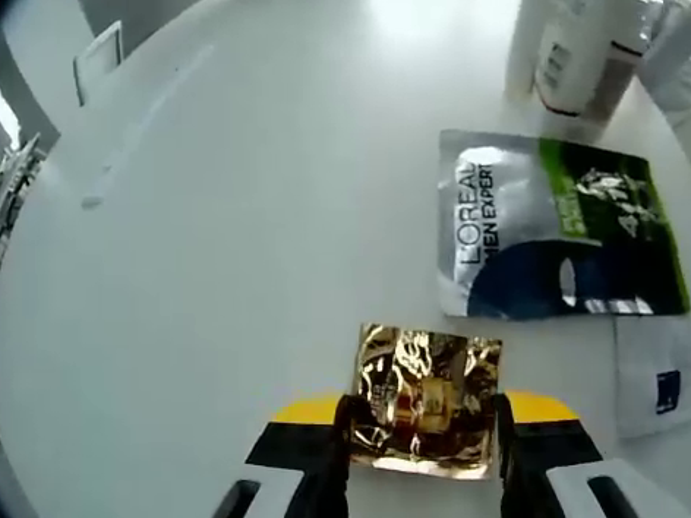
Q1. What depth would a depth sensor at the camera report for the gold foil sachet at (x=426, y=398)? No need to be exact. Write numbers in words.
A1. Eleven centimetres.

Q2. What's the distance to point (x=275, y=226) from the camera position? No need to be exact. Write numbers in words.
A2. Seventeen centimetres.

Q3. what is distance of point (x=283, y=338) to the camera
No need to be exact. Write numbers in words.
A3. Fourteen centimetres.

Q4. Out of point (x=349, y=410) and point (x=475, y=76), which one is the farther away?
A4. Point (x=475, y=76).

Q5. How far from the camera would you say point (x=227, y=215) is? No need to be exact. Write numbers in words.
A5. Nineteen centimetres.

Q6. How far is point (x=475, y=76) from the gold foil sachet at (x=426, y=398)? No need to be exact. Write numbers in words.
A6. Twenty-three centimetres.

